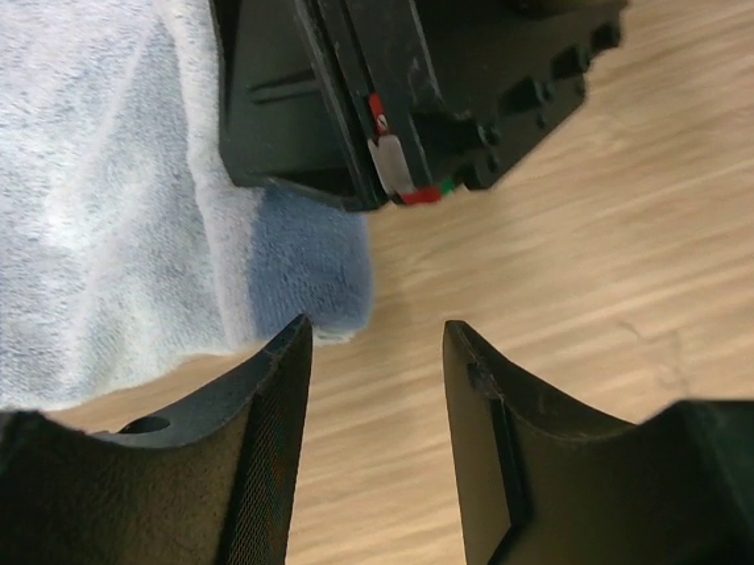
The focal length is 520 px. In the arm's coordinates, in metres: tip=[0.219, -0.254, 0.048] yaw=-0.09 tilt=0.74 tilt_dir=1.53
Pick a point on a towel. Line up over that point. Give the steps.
Towel: pixel (124, 261)
Where the gripper would land: (388, 305)
Gap right in the picture ≈ -0.085 m
Gap up in the picture ≈ 0.018 m
Picture right, in the arm's axes = (cos(yaw), sin(yaw)) = (cos(-0.09), sin(-0.09)) = (0.996, -0.090)
Picture up, in the arm's axes = (-sin(yaw), cos(yaw)) = (0.090, 0.996)
Move = gap right × picture right + gap up × picture up = -0.085 × (0.996, -0.090) + 0.018 × (0.090, 0.996) = (-0.083, 0.026) m
Target = tip + move = (0.219, -0.254) + (-0.083, 0.026) = (0.136, -0.228) m
Length of the move = √((-0.083)² + 0.026²) = 0.087 m
Lined up before the move (within 0.02 m)? 0.087 ≥ 0.02, so no
